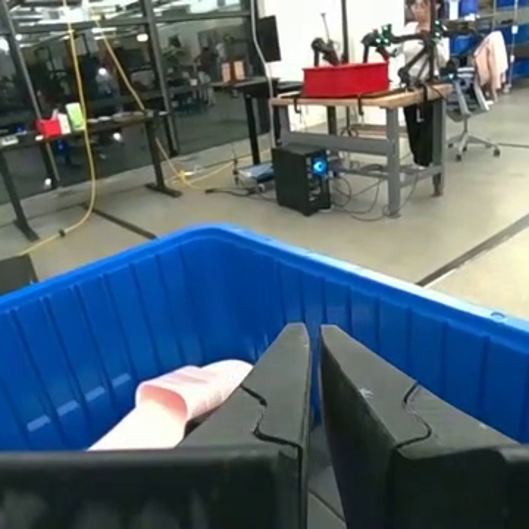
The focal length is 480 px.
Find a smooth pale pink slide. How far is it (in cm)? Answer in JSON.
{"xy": [180, 396], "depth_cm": 49.9}
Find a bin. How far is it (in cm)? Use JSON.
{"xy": [12, 376], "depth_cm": 44.9}
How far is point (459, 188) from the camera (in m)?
3.995
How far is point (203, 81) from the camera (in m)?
5.385
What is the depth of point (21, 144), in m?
3.828
